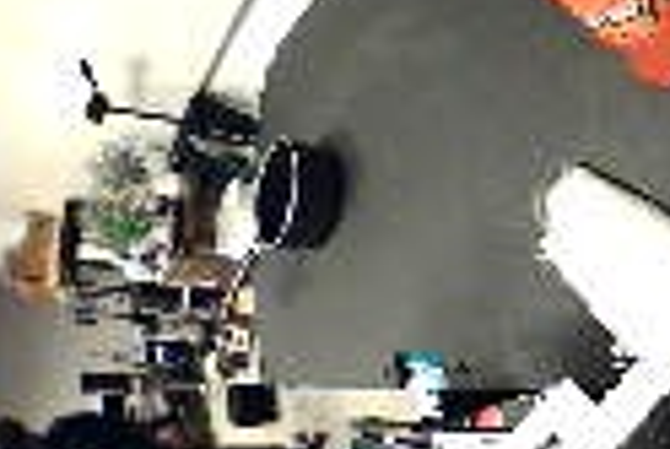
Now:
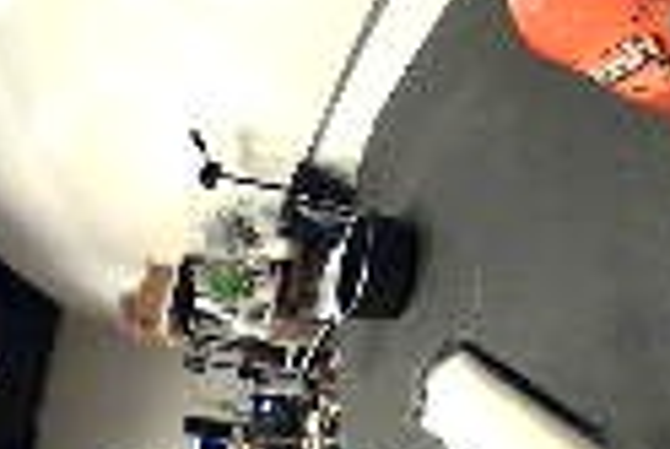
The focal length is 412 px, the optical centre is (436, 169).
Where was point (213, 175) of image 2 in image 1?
[99, 109]
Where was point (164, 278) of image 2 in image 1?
[50, 228]
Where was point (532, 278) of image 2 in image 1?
[474, 200]
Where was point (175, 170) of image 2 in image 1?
[58, 106]
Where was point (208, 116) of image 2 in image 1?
[96, 44]
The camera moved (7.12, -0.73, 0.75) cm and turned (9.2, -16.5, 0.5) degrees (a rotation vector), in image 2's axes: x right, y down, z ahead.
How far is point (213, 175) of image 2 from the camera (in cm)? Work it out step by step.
In image 1: (99, 109)
Lens distortion: too large to triangulate
Depth by eye: about 136.2 cm
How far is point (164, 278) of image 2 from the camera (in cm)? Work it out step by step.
In image 1: (50, 228)
Lens distortion: too large to triangulate
Depth by eye: about 235.1 cm
